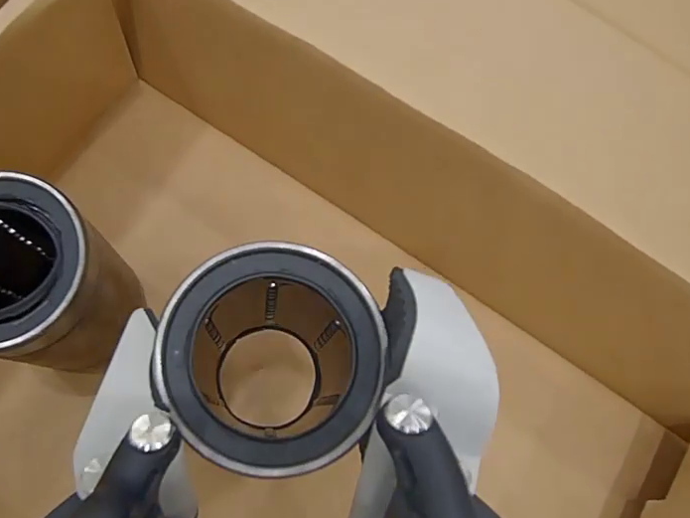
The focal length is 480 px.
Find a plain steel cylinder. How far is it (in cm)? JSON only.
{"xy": [4, 270], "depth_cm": 15.0}
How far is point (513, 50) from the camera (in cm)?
19.7
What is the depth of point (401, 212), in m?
0.19
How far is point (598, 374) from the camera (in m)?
0.20
